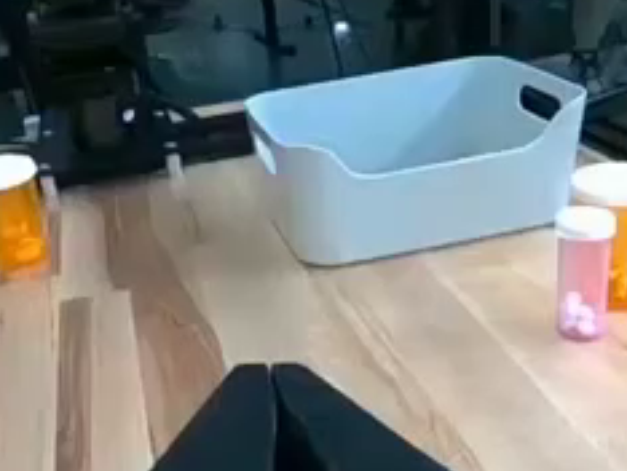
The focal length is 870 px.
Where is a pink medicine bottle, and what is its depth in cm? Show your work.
Pixel: (582, 223)
Edges: (585, 207), (585, 338)
Size in the image = 338 - 207 = 131 px
True size ~ 6.5 cm
Depth = focal length * true size / size in the image = 870 * 6.5 / 131 = 43.2 cm
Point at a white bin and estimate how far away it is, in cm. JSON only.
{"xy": [368, 199], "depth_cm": 51.4}
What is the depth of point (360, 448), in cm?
7.9
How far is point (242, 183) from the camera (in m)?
0.692
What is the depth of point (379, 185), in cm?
51.0
